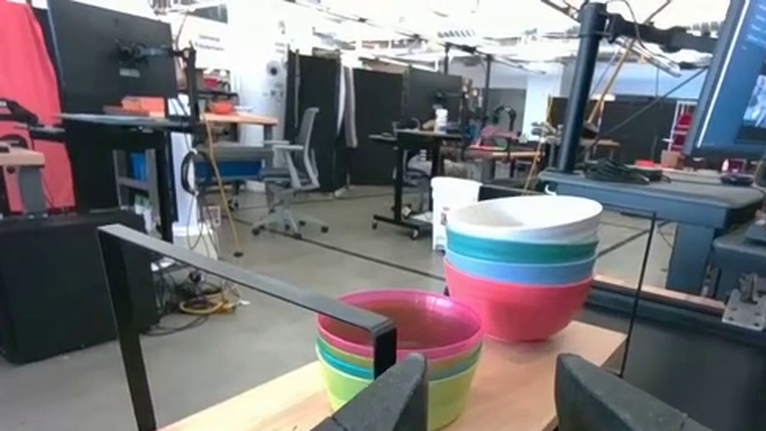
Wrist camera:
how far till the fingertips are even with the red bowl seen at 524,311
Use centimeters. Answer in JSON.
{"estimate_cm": 32.6}

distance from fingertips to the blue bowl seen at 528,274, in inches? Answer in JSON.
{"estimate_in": 13.2}

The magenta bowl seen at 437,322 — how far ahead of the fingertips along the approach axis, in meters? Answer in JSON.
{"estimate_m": 0.266}

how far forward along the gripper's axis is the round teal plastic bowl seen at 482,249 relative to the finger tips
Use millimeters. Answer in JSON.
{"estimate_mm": 326}

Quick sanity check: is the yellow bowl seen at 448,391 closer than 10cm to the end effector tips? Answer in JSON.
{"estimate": false}

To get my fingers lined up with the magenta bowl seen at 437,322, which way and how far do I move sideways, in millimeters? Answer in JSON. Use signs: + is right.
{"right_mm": -19}

